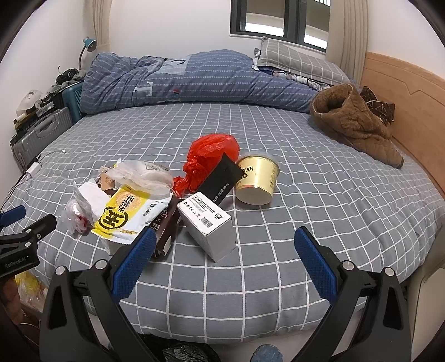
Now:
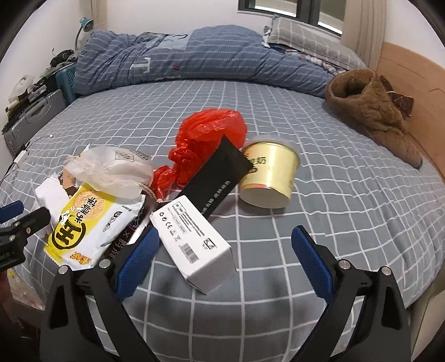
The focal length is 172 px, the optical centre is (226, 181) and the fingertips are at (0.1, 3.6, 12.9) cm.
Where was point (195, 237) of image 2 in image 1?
[209, 213]
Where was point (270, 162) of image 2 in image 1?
[256, 170]
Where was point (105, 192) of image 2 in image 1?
[143, 191]
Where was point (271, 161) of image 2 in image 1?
[257, 169]
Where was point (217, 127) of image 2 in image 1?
[219, 147]
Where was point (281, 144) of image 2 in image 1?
[264, 157]
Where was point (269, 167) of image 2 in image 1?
[255, 173]
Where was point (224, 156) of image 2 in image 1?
[226, 167]
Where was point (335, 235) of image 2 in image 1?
[312, 223]
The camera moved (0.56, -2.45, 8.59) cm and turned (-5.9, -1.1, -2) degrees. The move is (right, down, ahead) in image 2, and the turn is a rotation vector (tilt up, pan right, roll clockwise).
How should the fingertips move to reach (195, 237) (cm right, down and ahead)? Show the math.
Match in image 1: (209, 213)
Lens distortion: small
Corrected for the turn = (209, 213) rotated by (5.9, 1.1, 2) degrees = (212, 194)
Parallax in y = 194 − 237 = -43 px
Pixels from centre = 194 − 181 = 13 px
Depth = (focal length × move down − pixels from centre × move ahead) / parallax = (172 × (-2.45) − 13 × 8.59) / (-43) = (-421.4 − 111.67) / (-43) = -533.07 / (-43) = 12.4 cm
Right of the camera ≈ -2.4 cm
Down from the camera ≈ 4.2 cm
From the fingertips = (right, down, depth) − fingertips = (-2.4, 4.2, 12.4) − (0.1, 3.6, 12.9) = (-2.5, 0.6, -0.5) cm
If I closed now, would that point be between the fingertips? maybe
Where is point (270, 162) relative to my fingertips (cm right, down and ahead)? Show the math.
Match in image 1: (256, 170)
Lens distortion: small
Corrected for the turn = (256, 170) rotated by (5.9, 1.1, 2) degrees = (260, 153)
Parallax in x = 260 − 270 = -10 px
Pixels from centre = 260 − 226 = 34 px
Depth = (focal length × move right − pixels from centre × move ahead) / parallax = (172 × 0.56 − 34 × 8.59) / (-10) = (96.32 − 292.06) / (-10) = -195.74 / (-10) = 19.6 cm
Right of the camera = (x − centre x) × depth / focal length = (270 − 226) × 19.6 / 172 = 5.0 cm
Down from the camera = (y − centre y) × depth / focal length = (162 − 181) × 19.6 / 172 = -2.2 cm
From the fingertips = (right, down, depth) − fingertips = (5.0, -2.2, 19.6) − (0.1, 3.6, 12.9) = (4.9, -5.8, 6.7) cm
If I closed now, would that point be between the fingertips? no
